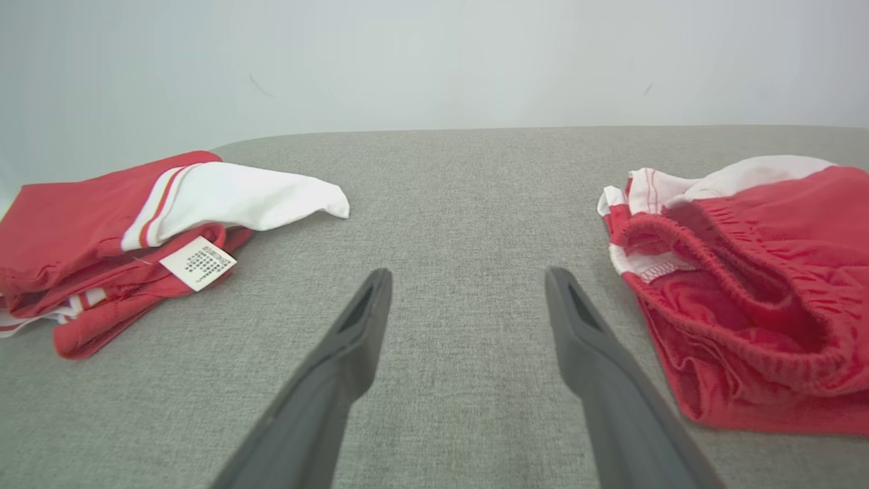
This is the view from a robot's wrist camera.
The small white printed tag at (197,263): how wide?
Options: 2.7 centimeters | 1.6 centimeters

2.7 centimeters

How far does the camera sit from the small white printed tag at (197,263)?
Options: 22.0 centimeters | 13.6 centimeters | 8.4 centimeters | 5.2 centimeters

22.0 centimeters

